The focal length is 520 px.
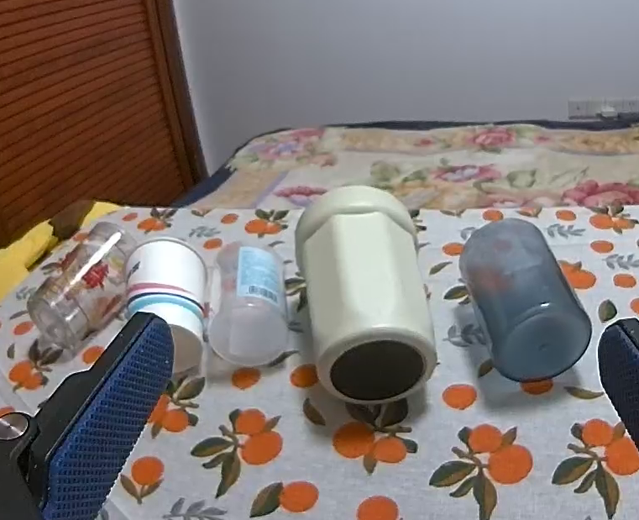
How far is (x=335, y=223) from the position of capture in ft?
1.121

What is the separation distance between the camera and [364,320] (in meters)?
0.275

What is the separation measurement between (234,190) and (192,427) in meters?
0.966

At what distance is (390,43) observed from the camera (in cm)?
207.0

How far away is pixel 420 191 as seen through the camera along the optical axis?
114.6 centimetres

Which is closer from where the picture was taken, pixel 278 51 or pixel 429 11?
pixel 429 11

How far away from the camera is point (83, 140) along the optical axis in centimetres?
107.7

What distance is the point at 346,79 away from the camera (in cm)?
221.0

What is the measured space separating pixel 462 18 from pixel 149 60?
4.383 feet

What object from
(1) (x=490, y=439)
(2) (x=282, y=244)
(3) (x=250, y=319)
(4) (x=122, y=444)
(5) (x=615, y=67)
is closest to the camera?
(4) (x=122, y=444)

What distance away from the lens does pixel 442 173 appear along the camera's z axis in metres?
1.209

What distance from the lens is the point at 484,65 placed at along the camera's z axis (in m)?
2.013

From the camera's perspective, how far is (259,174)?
4.344 feet

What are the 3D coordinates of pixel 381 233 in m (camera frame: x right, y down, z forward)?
(0.040, -0.017, 0.329)

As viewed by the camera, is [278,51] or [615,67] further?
[278,51]

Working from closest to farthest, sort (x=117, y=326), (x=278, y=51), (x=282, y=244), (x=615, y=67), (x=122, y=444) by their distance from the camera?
(x=122, y=444)
(x=117, y=326)
(x=282, y=244)
(x=615, y=67)
(x=278, y=51)

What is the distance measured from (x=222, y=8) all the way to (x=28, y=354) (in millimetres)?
2180

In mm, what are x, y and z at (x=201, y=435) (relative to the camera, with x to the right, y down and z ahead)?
(-75, 112, 308)

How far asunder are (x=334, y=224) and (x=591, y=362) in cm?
19.3

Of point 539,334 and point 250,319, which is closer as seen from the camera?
point 539,334

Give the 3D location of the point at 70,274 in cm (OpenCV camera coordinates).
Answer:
(-20.3, 1.8, 38.8)

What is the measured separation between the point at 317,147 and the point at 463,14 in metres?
1.046

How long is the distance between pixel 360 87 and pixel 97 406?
228.2cm
